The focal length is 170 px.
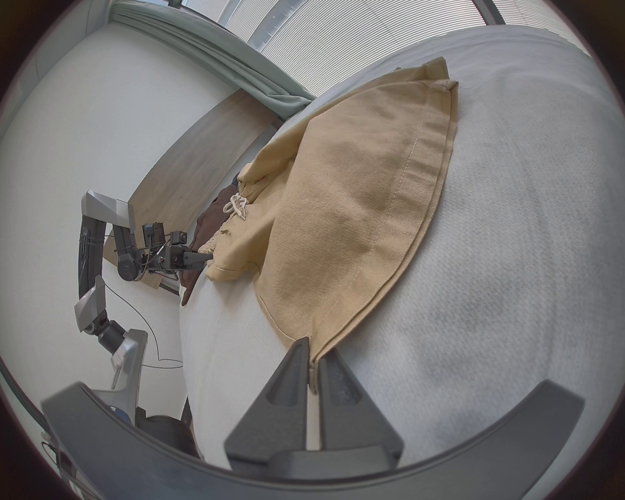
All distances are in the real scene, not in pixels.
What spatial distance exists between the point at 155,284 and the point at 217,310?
0.860 metres

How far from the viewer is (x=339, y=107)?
148 mm

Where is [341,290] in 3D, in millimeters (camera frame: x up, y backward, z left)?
(-27, -112, -20)

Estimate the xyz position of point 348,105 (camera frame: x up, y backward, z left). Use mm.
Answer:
(150, -142, -38)

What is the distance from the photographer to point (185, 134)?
0.773 m

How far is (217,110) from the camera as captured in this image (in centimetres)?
87.5

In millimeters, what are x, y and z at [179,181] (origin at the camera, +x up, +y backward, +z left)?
(399, -784, 764)

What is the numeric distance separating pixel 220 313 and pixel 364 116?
28.0 cm

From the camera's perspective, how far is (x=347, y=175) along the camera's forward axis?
0.116 meters

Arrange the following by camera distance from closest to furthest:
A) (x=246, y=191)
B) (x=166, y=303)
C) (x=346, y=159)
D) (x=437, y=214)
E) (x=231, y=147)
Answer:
1. (x=437, y=214)
2. (x=346, y=159)
3. (x=246, y=191)
4. (x=166, y=303)
5. (x=231, y=147)

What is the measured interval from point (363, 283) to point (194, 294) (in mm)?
455

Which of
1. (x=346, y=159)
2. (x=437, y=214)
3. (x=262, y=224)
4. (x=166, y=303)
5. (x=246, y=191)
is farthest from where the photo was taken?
(x=166, y=303)

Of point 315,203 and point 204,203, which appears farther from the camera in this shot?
point 204,203

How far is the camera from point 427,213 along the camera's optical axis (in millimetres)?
96

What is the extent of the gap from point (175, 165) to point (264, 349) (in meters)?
1.151

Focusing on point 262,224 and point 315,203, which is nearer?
point 315,203

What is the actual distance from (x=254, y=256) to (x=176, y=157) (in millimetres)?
1074

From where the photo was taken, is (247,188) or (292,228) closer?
(292,228)

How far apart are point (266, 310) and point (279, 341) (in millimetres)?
27

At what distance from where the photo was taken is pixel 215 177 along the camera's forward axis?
915 mm

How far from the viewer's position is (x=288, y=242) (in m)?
0.119

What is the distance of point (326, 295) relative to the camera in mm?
116

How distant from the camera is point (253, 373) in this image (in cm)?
10.7
